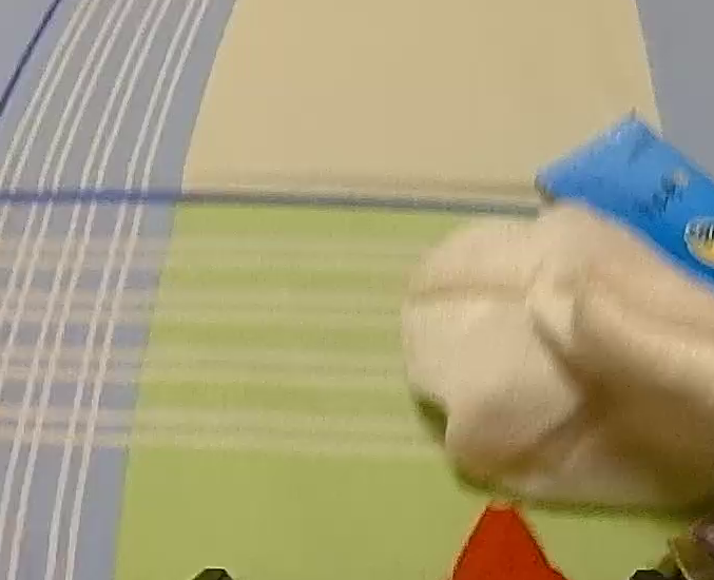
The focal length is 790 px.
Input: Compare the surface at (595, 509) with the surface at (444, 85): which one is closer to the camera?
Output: the surface at (595, 509)
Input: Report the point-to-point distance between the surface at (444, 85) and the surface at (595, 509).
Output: about 14.0 cm
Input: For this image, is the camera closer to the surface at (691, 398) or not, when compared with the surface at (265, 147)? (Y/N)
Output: Y
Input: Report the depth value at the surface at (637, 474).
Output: about 15.6 cm
